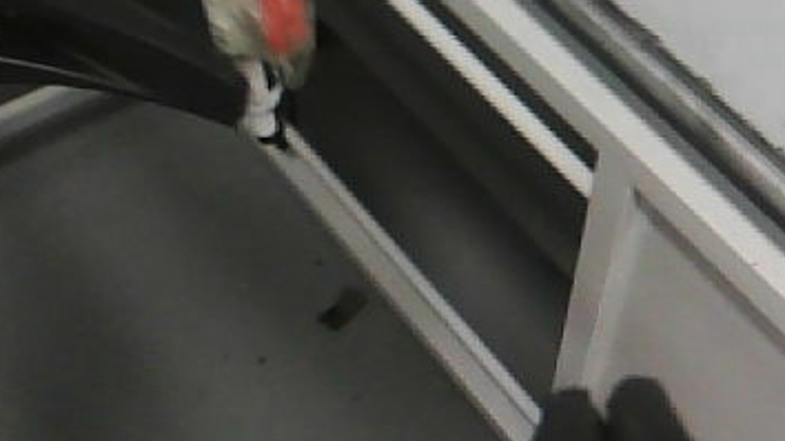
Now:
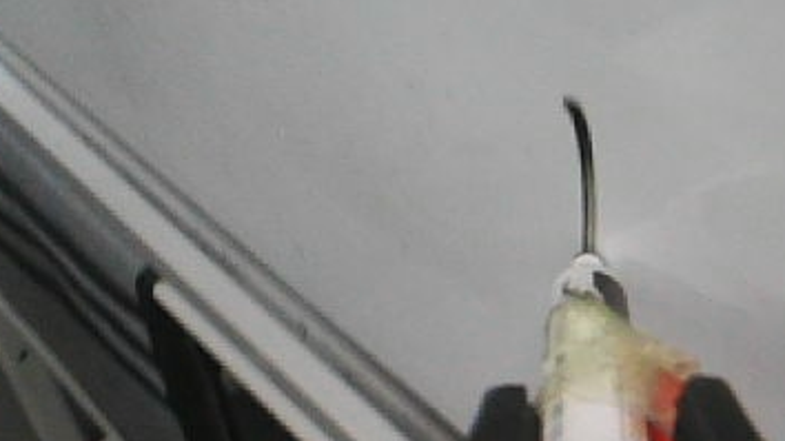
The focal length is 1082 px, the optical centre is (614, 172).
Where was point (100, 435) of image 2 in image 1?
hidden
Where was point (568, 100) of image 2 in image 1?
out of view
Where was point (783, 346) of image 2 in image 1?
out of view
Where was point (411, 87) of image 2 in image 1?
out of view
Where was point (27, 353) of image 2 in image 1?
out of view
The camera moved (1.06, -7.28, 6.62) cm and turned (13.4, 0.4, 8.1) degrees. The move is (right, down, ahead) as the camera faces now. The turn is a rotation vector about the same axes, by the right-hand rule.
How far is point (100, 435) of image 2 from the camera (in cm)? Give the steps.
In image 1: hidden, so can't triangulate
Estimated depth ≈ 126.1 cm
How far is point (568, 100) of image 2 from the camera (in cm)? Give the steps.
In image 1: out of view, so can't triangulate
Estimated depth ≈ 20.3 cm
